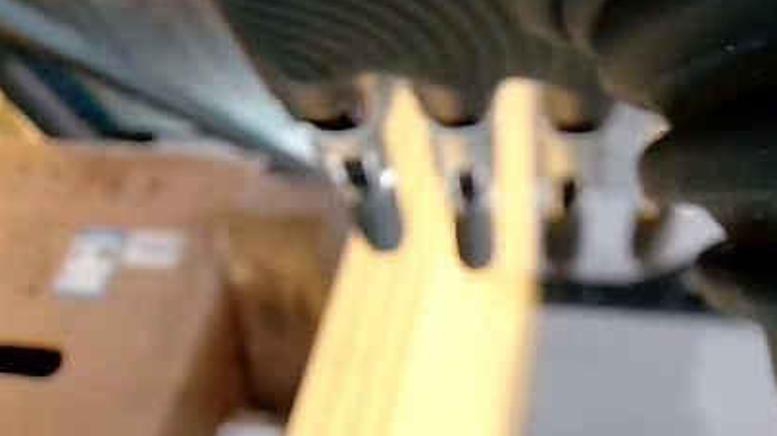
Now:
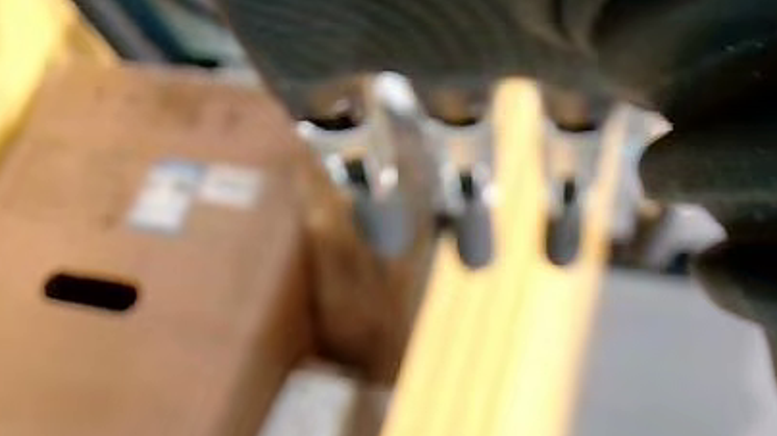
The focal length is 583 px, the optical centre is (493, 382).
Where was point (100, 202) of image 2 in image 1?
[24, 272]
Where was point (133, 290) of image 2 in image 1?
[57, 356]
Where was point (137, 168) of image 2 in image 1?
[60, 237]
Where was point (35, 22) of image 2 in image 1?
out of view
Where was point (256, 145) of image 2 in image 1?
[178, 209]
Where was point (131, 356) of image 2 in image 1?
[55, 418]
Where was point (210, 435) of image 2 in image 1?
out of view
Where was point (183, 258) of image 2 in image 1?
[107, 320]
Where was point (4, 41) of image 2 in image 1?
out of view
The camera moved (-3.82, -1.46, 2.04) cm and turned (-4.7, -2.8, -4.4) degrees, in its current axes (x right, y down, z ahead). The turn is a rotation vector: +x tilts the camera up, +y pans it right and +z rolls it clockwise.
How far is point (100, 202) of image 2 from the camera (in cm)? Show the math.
In image 1: (24, 272)
Lens distortion: small
Corrected for the turn = (24, 272) rotated by (4.7, 2.8, 4.4) degrees = (71, 192)
Shift in x = 71 − 100 = -29 px
Pixels from centre = 71 − 493 = -422 px
Depth = (focal length × move right − pixels from centre × move ahead) ÷ shift = (583 × (-3.82) − (-422) × 2.04) ÷ (-29) = (-2227.06 − (-860.88)) ÷ (-29) = -1366.18 ÷ (-29) = 47.1 cm
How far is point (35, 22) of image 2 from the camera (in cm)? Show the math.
In image 1: out of view, so can't triangulate
Depth ≈ 50.2 cm
